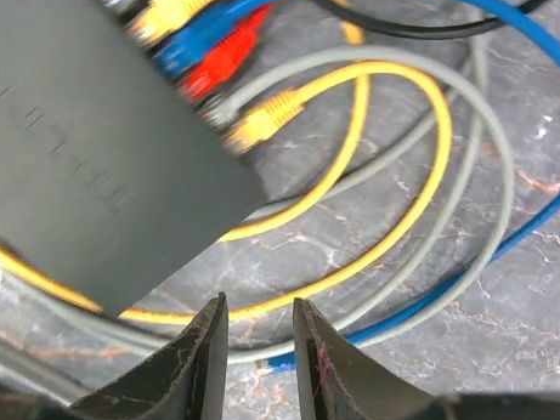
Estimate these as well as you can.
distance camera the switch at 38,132 18.4 centimeters.
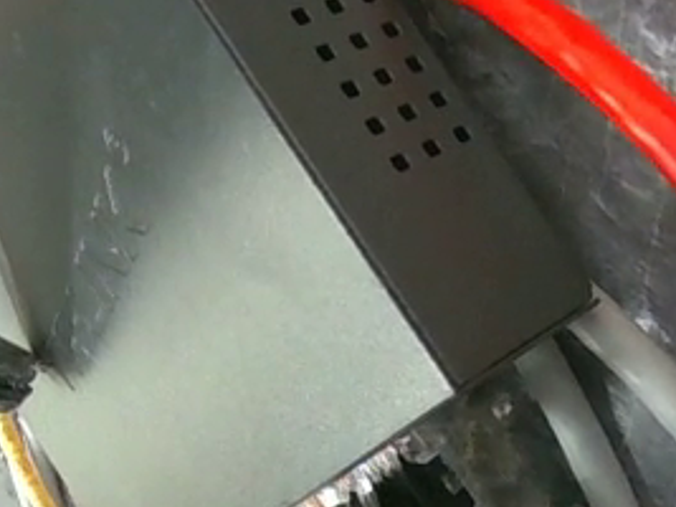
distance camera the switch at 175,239 14.0 centimeters.
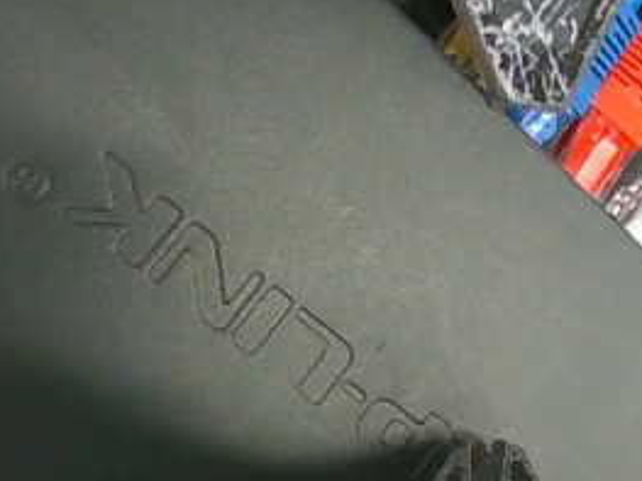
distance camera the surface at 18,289 13.6 centimeters.
